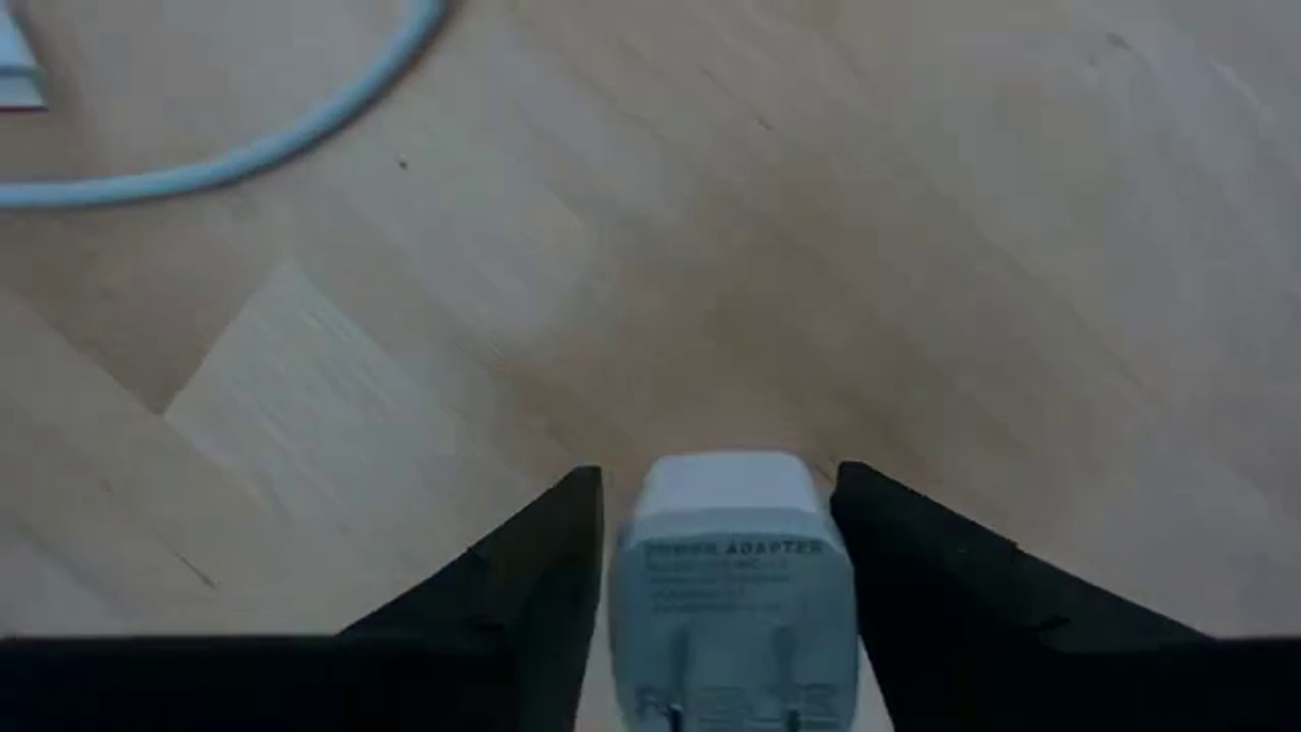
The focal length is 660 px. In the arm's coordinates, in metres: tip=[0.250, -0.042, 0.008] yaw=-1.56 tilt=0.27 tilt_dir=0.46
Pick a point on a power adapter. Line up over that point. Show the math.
Power adapter: at (734, 580)
Spot straight below the gripper: (717, 477)
Gap right in the image ≈ 0.003 m
Gap up in the image ≈ -0.004 m
Image right, in the arm's axes = (cos(yaw), sin(yaw)) = (cos(-1.56), sin(-1.56)) = (0.011, -1.000)
Image up, in the arm's axes = (-sin(yaw), cos(yaw)) = (1.000, 0.011)
Move = gap right × image right + gap up × image up = 0.003 × (0.011, -1.000) + (-0.004) × (1.000, 0.011) = (-0.004, -0.003) m
Goal = tip + move = (0.250, -0.042) + (-0.004, -0.003) = (0.246, -0.045) m
Distance to move = √((-0.004)² + (-0.003)²) = 0.005 m
Already lined up (within 0.02 m)? 0.005 < 0.02, so yes
